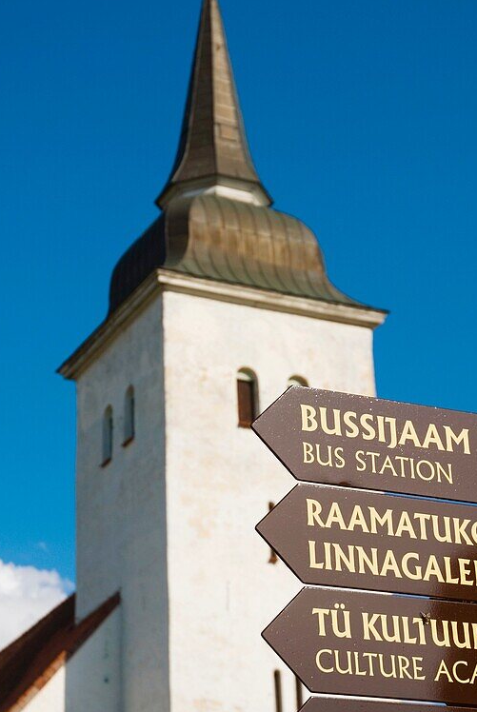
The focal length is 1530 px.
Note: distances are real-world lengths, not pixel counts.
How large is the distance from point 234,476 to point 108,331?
3962 millimetres

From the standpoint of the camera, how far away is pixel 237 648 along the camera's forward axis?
70.9 ft

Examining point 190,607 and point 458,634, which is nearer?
point 458,634

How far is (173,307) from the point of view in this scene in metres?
24.0

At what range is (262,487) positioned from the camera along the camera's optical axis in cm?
2295

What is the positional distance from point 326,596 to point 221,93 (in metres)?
25.3

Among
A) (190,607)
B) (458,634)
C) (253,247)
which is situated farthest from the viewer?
(253,247)

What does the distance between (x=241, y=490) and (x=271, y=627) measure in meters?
18.2

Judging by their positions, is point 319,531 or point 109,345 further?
point 109,345

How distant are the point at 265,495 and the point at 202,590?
6.15 ft

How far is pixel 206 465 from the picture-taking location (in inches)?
898

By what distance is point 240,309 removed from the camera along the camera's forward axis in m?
24.6

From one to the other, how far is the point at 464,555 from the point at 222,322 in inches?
767

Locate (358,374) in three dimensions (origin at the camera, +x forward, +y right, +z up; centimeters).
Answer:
(2485, 195, -30)

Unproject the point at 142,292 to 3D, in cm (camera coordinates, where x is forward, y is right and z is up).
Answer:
(2441, -153, 101)

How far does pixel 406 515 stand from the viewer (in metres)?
4.87

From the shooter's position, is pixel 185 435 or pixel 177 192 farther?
pixel 177 192

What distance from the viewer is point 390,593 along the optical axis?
4754mm

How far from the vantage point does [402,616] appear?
4.73 metres

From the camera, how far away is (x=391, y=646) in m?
4.69

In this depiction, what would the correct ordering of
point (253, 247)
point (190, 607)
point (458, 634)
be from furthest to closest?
point (253, 247) > point (190, 607) > point (458, 634)

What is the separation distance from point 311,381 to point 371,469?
19636 mm

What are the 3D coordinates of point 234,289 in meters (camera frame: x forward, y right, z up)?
(24.43, -0.06, 1.06)
